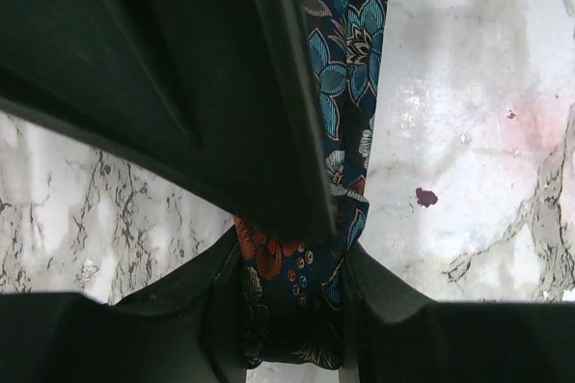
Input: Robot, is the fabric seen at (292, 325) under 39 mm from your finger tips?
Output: nope
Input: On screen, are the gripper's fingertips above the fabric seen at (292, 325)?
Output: yep
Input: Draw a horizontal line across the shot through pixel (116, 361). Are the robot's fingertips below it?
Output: nope
